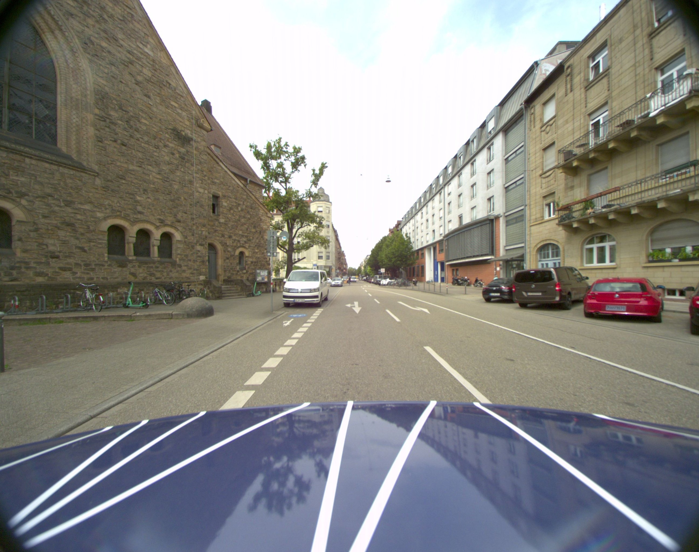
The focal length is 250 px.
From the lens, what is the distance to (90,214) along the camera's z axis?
34.1 ft

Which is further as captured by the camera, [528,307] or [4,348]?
[528,307]

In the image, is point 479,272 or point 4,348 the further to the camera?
point 479,272

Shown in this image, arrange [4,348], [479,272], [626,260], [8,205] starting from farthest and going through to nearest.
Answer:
[479,272], [626,260], [8,205], [4,348]

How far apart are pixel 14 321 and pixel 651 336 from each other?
17.6 meters

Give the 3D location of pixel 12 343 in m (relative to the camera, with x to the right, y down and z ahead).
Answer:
(-7.71, 1.47, 5.58)

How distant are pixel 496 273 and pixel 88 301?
96.1 feet

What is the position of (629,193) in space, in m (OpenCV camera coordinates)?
(14.22, -4.37, 12.52)

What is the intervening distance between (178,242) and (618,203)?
23812 mm

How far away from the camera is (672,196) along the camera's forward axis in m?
10.1

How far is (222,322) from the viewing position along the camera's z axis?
895 centimetres

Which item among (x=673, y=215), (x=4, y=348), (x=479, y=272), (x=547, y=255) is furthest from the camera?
(x=479, y=272)

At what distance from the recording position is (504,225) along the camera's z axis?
77.9ft

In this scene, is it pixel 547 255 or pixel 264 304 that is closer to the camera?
pixel 264 304

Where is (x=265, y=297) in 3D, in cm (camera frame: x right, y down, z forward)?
(-606, 136, 1750)

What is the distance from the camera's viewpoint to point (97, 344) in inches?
234

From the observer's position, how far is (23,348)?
528 cm

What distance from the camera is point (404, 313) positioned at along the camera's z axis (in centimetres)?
1087

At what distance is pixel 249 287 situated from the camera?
1643cm

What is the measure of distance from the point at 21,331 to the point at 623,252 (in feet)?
79.1

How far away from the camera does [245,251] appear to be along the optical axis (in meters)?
19.0

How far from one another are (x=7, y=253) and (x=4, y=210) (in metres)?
1.51

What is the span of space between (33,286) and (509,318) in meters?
18.1
